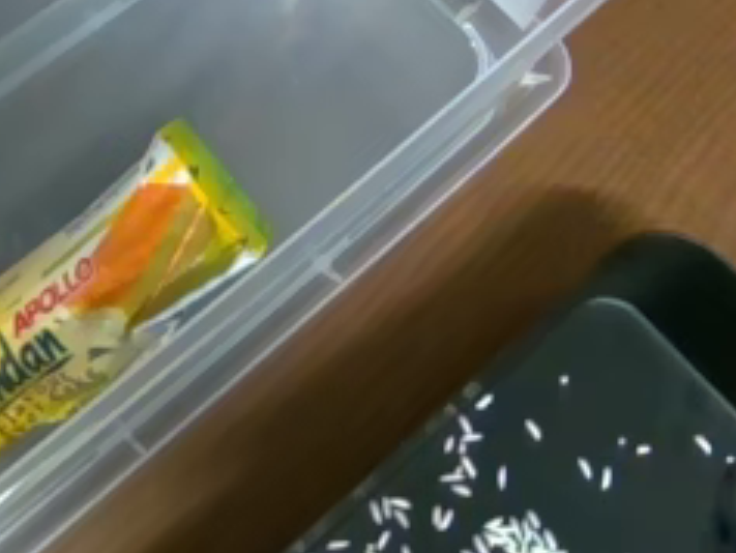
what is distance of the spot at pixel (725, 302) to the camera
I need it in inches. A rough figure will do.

roughly 13 in

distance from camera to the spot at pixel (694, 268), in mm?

roughly 327 mm

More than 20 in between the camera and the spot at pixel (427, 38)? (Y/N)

N

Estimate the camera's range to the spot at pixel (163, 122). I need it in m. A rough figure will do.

roughly 0.34 m

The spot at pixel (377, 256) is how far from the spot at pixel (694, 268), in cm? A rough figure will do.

roughly 10 cm

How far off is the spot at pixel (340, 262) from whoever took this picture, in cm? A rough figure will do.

roughly 34 cm

